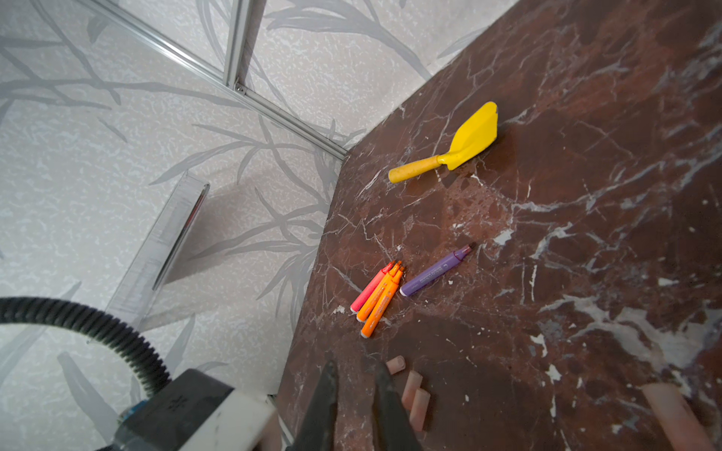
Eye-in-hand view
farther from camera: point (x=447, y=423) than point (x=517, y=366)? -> yes
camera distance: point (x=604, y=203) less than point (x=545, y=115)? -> yes
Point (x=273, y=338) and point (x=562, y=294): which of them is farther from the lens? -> point (x=273, y=338)
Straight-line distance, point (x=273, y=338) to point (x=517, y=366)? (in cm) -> 63.8
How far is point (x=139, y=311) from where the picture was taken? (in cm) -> 50.4
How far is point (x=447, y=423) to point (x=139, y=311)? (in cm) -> 57.5
